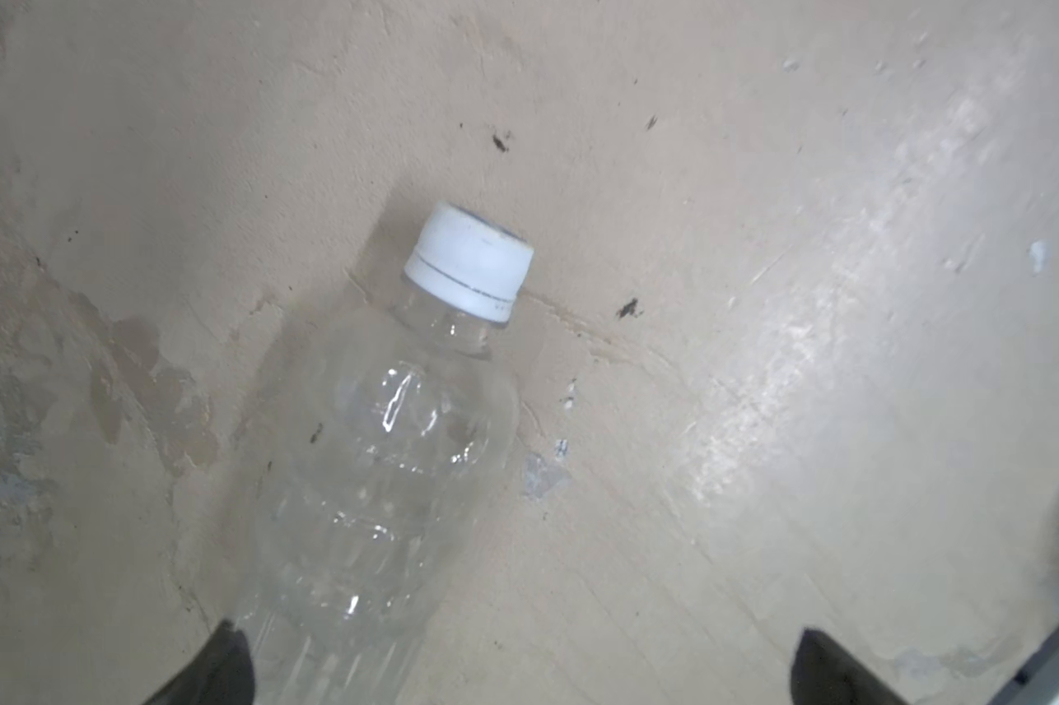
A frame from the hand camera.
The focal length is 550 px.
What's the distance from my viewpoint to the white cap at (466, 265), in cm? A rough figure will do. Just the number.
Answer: 14
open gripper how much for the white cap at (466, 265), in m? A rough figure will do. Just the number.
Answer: 0.03
